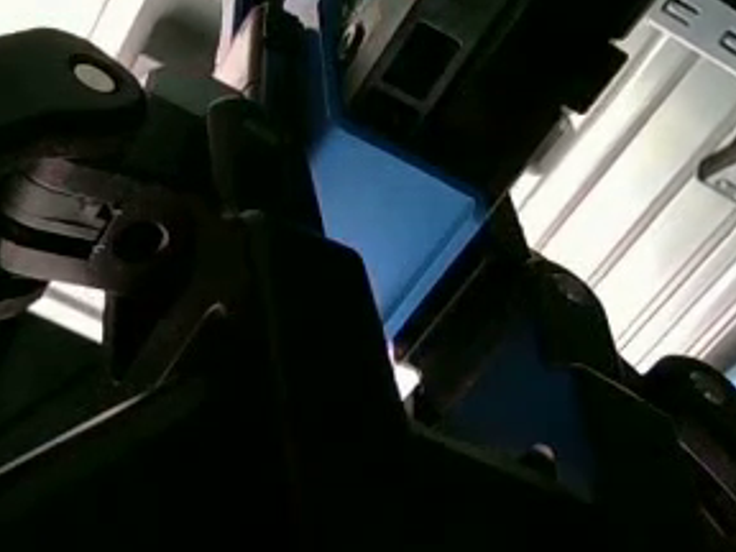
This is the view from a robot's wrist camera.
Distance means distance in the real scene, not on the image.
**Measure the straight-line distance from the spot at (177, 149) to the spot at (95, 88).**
1.3 cm

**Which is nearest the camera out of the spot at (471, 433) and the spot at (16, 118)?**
the spot at (16, 118)

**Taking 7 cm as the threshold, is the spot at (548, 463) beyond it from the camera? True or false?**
true

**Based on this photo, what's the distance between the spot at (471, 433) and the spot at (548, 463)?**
1.8 cm

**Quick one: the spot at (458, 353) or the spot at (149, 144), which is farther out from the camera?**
the spot at (458, 353)

